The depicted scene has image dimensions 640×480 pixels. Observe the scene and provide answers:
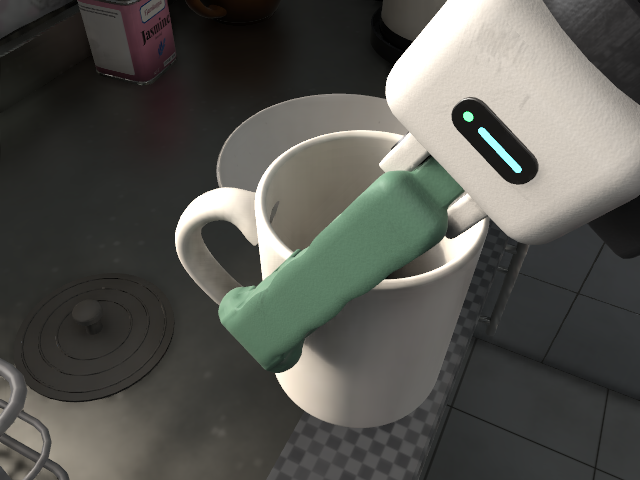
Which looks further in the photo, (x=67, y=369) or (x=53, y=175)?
(x=53, y=175)

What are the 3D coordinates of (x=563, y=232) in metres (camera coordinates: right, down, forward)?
(0.046, -0.001, 0.112)

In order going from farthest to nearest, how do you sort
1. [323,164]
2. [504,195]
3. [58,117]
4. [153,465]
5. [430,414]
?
[58,117]
[430,414]
[153,465]
[323,164]
[504,195]

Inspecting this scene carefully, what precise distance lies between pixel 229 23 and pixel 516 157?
732 millimetres

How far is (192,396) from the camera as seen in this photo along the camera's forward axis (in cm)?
39.6

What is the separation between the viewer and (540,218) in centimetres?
11.0

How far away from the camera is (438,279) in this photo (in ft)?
0.58

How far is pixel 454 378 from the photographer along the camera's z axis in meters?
0.41

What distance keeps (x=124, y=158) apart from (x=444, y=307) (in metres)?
0.46

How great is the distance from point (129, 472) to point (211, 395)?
0.223 feet

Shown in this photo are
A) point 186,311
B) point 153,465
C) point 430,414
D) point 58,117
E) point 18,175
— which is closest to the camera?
point 153,465

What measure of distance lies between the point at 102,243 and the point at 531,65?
17.84 inches

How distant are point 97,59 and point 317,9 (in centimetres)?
30.8

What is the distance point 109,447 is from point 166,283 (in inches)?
5.31

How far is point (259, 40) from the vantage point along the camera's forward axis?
2.442ft

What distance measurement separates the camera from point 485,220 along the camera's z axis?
0.19 m

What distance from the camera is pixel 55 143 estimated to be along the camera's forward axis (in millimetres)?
587

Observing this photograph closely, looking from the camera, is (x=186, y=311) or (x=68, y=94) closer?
(x=186, y=311)

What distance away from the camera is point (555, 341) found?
4.232 ft

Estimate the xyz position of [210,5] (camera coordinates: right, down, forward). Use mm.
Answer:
(-137, -293, 737)

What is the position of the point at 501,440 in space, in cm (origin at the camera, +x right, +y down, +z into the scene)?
(37.6, 41.6, 122.2)

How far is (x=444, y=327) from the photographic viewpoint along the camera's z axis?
0.20 m

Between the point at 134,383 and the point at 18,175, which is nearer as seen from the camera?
the point at 134,383
